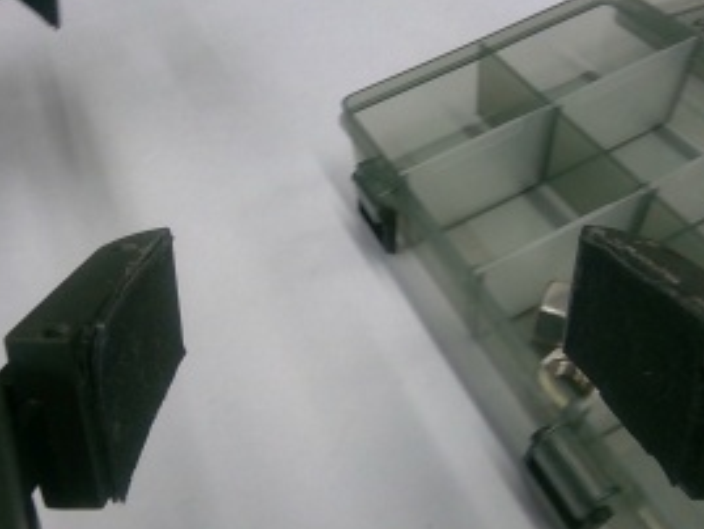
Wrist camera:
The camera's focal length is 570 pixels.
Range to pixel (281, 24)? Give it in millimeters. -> Approximately 345 millimeters
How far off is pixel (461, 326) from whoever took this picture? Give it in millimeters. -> Approximately 208 millimeters
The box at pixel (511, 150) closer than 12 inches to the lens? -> Yes
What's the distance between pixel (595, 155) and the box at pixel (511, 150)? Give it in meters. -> Approximately 0.030 meters
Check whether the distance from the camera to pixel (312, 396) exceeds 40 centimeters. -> No
